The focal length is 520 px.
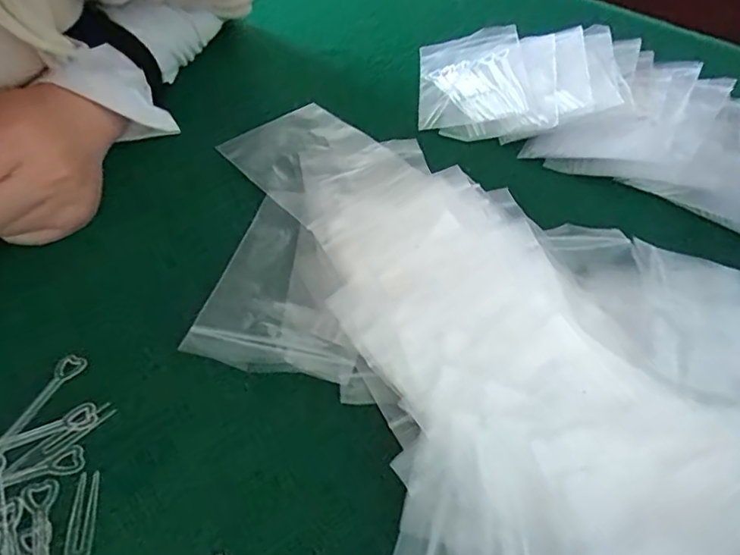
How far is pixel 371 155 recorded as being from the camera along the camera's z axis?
33.6 cm

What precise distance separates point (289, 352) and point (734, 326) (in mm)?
214

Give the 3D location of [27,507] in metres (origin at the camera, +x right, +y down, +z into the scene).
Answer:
(-0.127, 0.085, 0.194)

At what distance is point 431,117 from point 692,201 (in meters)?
0.183

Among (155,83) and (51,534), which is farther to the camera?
(155,83)

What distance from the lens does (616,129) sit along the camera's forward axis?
345 millimetres

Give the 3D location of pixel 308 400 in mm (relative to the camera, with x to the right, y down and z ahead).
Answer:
(-28, 56, 237)

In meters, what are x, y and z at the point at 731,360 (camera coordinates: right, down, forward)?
(0.166, 0.038, 0.241)

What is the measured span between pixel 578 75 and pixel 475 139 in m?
0.087

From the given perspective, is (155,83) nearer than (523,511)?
No

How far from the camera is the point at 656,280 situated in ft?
0.881

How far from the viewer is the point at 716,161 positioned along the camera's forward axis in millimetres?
329

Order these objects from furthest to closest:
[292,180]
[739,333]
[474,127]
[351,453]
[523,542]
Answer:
[474,127]
[292,180]
[739,333]
[351,453]
[523,542]

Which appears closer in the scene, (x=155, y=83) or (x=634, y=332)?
(x=634, y=332)

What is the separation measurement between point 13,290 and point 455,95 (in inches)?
12.96

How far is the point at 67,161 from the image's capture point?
263 mm

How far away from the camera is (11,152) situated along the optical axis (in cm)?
24.0

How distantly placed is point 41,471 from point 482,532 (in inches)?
6.70

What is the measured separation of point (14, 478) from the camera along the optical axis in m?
0.201

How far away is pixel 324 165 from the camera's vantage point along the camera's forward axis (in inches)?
13.27

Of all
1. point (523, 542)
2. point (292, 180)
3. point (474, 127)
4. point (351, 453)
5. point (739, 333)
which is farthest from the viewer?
point (474, 127)

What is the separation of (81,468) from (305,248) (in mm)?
145

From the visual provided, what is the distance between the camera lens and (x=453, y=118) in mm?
384
